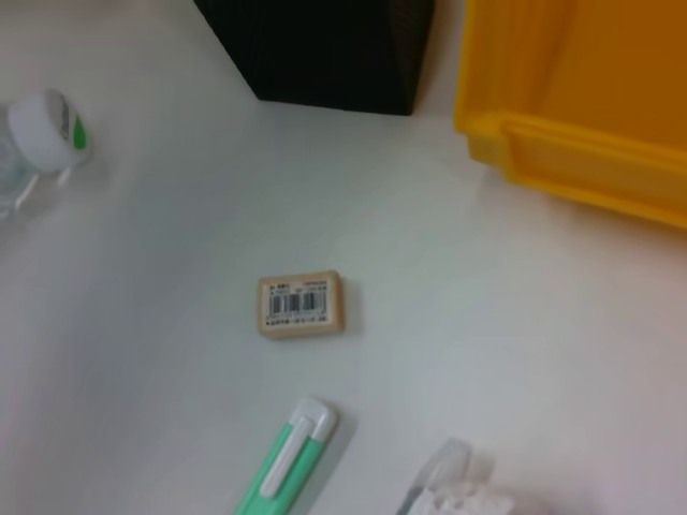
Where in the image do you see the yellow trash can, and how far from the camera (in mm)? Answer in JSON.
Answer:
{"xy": [580, 98], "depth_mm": 255}

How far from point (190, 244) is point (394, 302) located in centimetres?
9.1

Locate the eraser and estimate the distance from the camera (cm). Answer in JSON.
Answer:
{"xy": [303, 305], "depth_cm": 24.2}

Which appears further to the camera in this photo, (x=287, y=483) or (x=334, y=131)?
(x=334, y=131)

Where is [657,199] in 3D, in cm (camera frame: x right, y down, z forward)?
(9.3, -1.8, 20.0)

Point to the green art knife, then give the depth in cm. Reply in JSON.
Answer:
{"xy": [282, 473], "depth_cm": 22.6}

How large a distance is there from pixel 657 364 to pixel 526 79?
0.351 feet

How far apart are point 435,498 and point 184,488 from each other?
3.85 inches

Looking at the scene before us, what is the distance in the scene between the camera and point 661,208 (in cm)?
20.5

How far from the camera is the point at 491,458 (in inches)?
8.82

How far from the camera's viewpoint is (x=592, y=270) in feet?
0.77

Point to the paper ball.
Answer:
(471, 500)

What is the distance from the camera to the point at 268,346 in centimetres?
25.4

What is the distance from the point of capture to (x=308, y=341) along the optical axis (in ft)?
0.82

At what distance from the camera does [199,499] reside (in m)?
0.24

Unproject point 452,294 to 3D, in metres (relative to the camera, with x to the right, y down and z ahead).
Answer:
(0.038, 0.013, 0.244)

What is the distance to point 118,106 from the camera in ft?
1.00

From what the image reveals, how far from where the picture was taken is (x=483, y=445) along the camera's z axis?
22.6cm

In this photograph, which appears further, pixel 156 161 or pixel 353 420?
pixel 156 161

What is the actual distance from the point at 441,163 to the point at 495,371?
0.09 m
